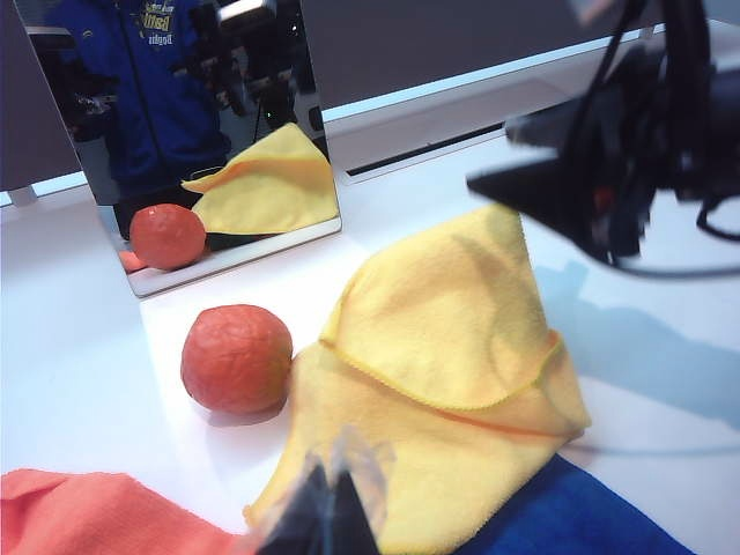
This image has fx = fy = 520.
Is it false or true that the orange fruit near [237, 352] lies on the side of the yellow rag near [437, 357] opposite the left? false
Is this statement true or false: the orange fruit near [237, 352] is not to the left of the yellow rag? false
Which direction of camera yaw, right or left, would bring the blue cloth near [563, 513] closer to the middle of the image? right
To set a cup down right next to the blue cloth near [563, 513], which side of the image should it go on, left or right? right
